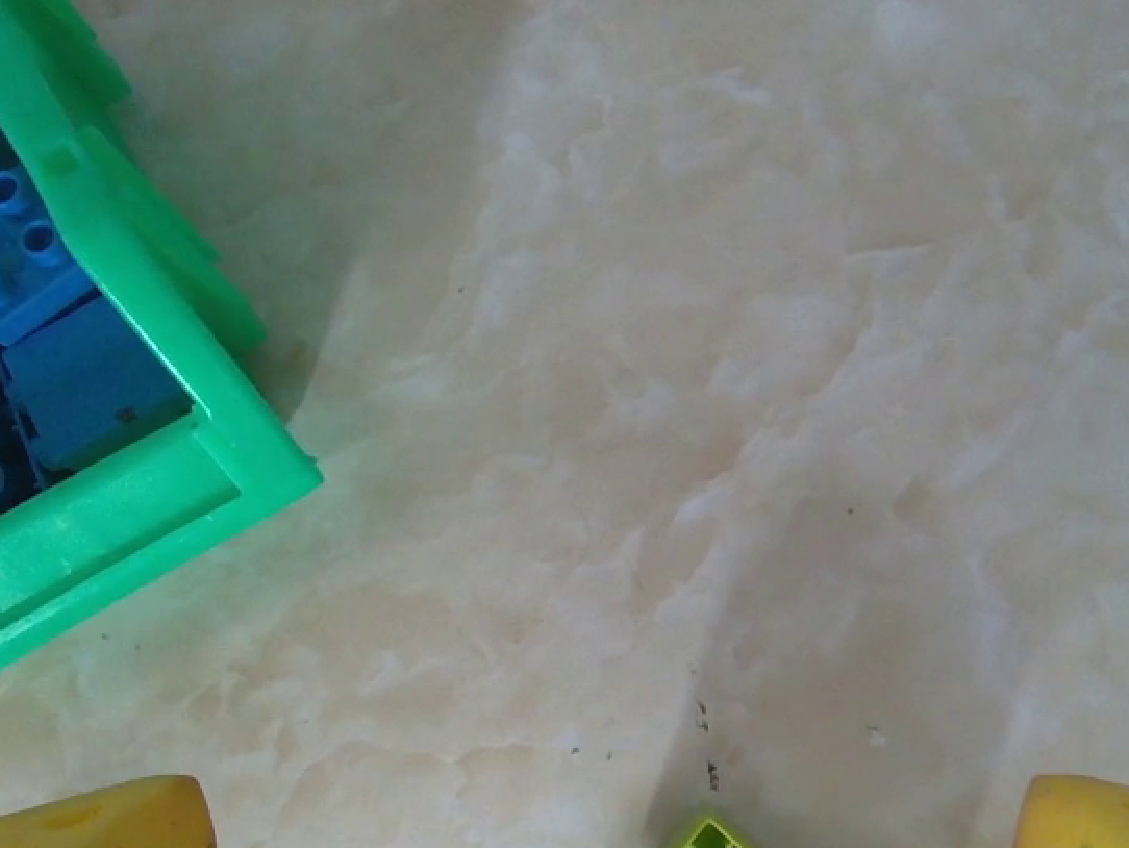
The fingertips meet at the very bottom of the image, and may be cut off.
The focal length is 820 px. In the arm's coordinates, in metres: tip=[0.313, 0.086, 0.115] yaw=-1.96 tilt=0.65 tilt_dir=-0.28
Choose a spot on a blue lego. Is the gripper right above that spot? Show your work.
Blue lego: pixel (11, 271)
Going straight down, the gripper lands at: (651, 741)
Offset right in the image ≈ -0.141 m
Offset up in the image ≈ 0.106 m
Image right, in the arm's axes = (cos(yaw), sin(yaw)) = (cos(-1.96), sin(-1.96)) = (-0.379, -0.925)
Image up, in the arm's axes = (-sin(yaw), cos(yaw)) = (0.925, -0.379)
Move = offset right * image right + offset up * image up = -0.141 * (-0.379, -0.925) + 0.106 * (0.925, -0.379) = (0.151, 0.090) m
Target = tip + move = (0.313, 0.086) + (0.151, 0.090) = (0.464, 0.176) m
Distance to move = sqrt(0.151^2 + 0.090^2) = 0.176 m
Lined up (within 0.02 m)? 0.176 >= 0.02, so no
